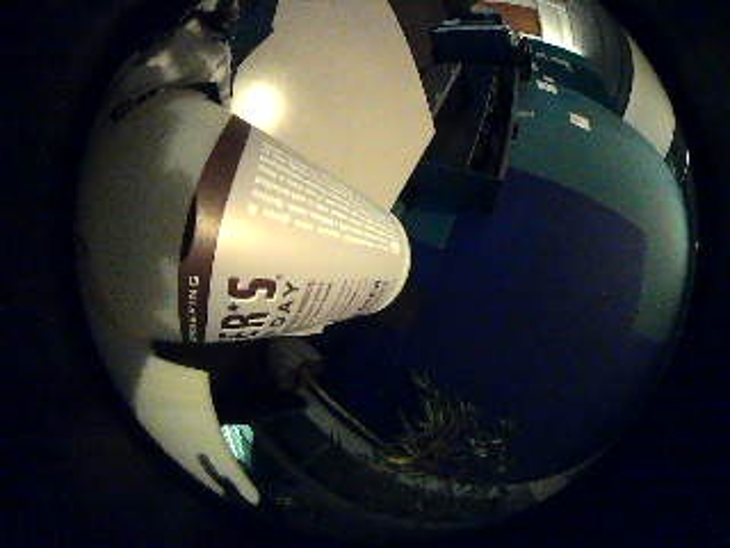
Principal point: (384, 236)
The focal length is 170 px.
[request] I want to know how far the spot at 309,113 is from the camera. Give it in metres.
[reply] The camera sees the spot at 309,113 at a depth of 0.240 m.
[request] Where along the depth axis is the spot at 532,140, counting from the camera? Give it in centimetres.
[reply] The estimated depth of the spot at 532,140 from the camera is 124.1 cm.
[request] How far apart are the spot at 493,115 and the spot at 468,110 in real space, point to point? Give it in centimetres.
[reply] The straight-line distance between the spot at 493,115 and the spot at 468,110 is 27.2 cm.
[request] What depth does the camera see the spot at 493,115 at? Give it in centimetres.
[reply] The spot at 493,115 has a depth from the camera of 116.0 cm.
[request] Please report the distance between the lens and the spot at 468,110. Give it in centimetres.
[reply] Measured from the camera, the spot at 468,110 is 113.0 cm away.
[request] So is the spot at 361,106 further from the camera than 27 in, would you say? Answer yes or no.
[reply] No
